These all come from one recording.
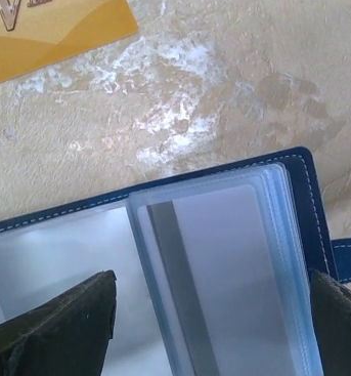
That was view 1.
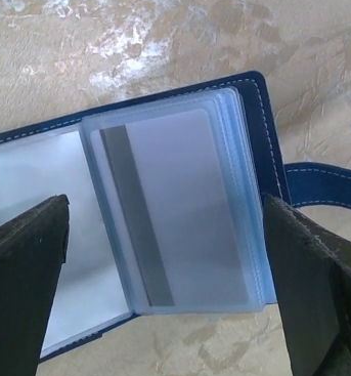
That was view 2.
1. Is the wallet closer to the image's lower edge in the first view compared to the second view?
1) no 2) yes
2
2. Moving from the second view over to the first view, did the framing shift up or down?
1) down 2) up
2
